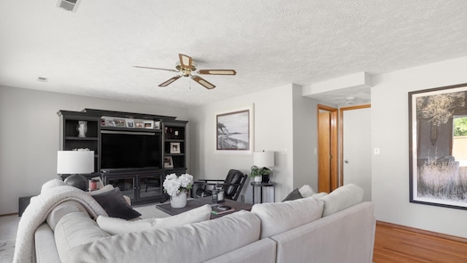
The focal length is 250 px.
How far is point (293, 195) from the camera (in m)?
2.49
